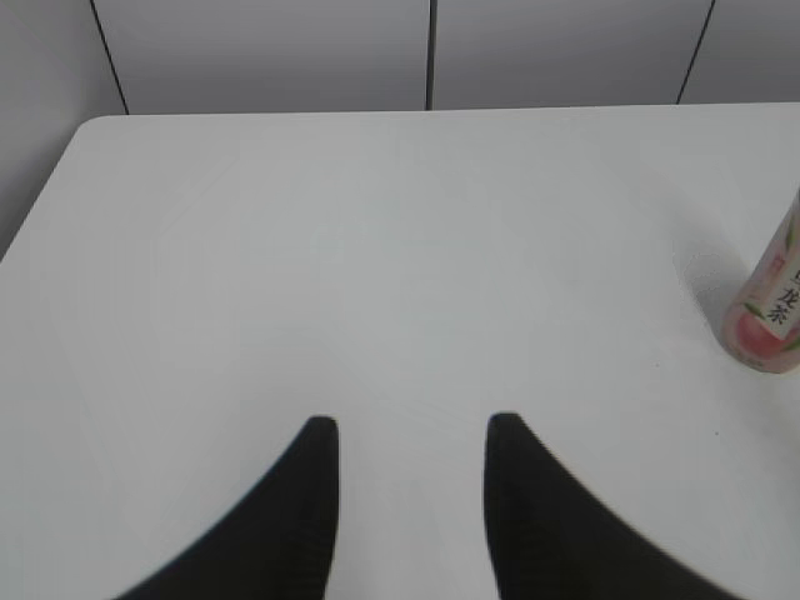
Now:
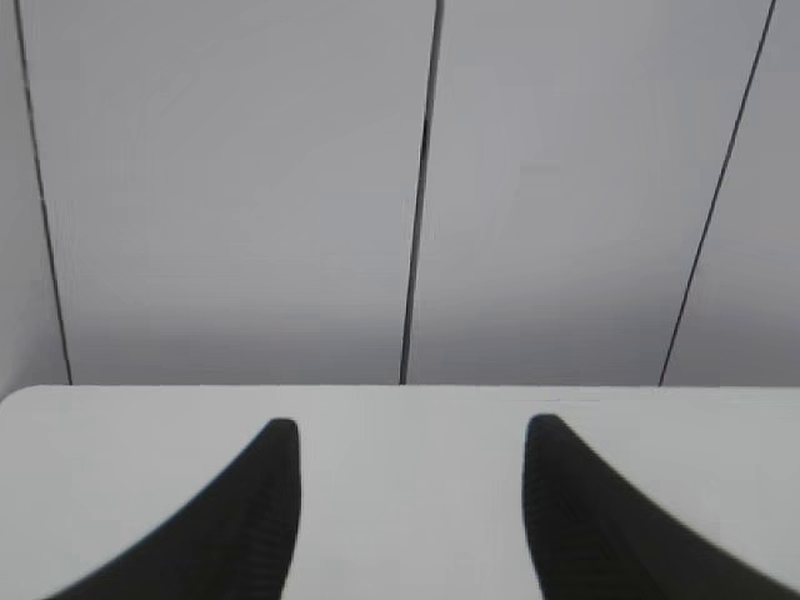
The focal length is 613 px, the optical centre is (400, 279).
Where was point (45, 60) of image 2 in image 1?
out of view
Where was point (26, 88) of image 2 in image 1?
out of view
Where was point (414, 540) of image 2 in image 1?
[438, 220]
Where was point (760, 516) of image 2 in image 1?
[740, 196]
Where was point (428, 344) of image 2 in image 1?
[451, 74]
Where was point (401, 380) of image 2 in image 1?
[426, 112]
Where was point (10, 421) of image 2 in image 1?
[86, 145]
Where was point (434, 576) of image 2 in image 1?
[454, 242]
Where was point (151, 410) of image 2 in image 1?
[205, 134]
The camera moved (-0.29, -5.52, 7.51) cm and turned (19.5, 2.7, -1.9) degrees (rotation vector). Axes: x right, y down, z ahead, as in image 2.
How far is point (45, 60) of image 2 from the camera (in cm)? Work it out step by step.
In image 1: out of view, so can't triangulate
Estimated depth ≈ 52.4 cm
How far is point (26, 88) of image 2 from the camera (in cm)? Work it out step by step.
In image 1: out of view, so can't triangulate
Estimated depth ≈ 53.6 cm
